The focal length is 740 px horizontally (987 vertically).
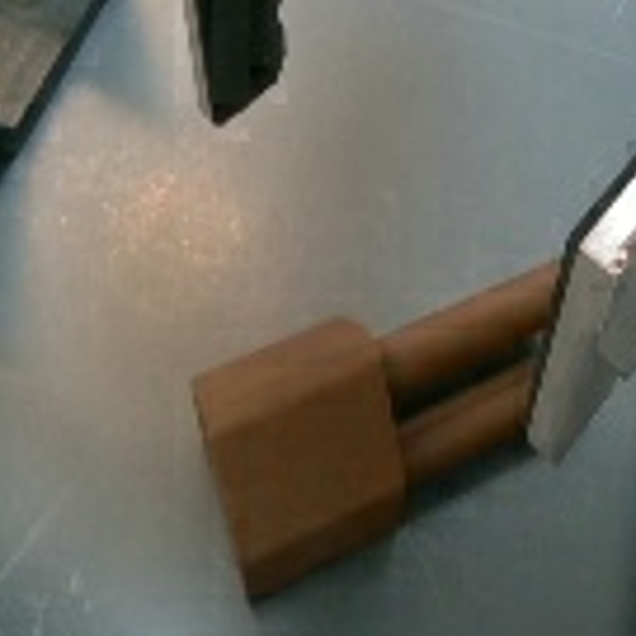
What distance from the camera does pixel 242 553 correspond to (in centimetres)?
16.1

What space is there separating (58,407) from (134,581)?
0.147 feet

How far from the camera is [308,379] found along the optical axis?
0.529 ft

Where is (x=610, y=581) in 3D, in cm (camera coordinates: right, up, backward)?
(7.3, -5.0, -17.9)

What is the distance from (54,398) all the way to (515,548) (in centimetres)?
12.7

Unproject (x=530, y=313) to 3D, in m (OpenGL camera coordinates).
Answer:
(0.052, 0.001, -0.178)

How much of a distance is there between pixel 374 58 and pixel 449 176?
48mm

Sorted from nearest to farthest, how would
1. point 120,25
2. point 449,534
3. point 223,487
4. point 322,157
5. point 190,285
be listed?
1. point 223,487
2. point 449,534
3. point 190,285
4. point 322,157
5. point 120,25

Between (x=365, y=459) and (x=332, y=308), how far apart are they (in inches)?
2.23

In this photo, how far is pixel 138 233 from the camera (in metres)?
0.228

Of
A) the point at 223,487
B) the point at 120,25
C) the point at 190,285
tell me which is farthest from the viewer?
the point at 120,25

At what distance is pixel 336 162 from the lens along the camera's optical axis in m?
0.241

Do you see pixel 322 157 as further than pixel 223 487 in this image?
Yes

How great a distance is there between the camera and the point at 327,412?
0.531 feet

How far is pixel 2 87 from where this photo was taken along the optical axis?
0.245m

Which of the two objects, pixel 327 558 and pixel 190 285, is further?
pixel 190 285

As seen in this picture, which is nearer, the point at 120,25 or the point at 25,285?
the point at 25,285

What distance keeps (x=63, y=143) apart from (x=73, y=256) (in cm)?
3.7

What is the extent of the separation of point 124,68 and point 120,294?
0.073m

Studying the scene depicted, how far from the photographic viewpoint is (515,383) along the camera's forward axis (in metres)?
0.186

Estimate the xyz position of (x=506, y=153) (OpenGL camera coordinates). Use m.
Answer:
(0.062, 0.041, -0.243)

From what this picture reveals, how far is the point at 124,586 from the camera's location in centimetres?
17.9

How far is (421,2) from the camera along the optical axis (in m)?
0.276
